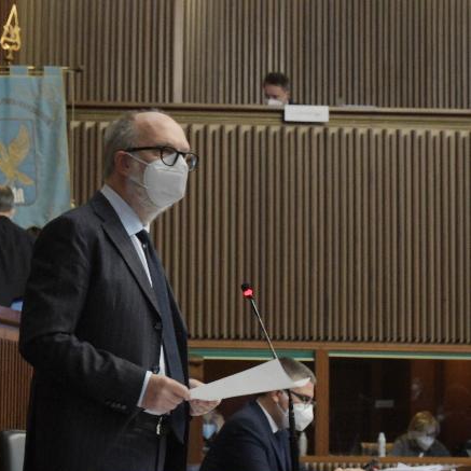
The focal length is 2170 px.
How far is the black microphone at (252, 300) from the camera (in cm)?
485.6
